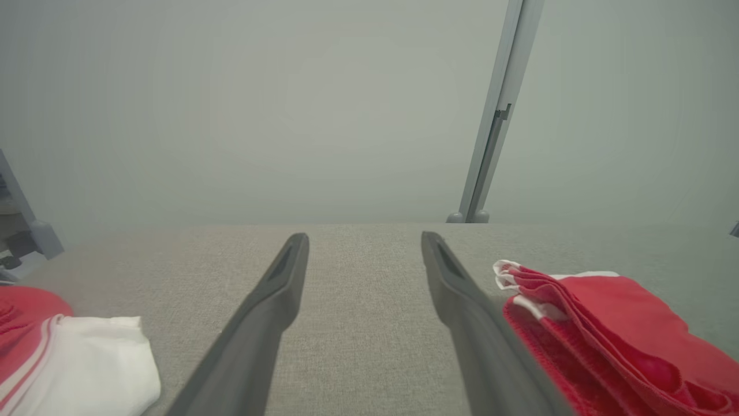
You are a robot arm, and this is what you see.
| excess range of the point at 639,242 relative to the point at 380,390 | 21 cm |
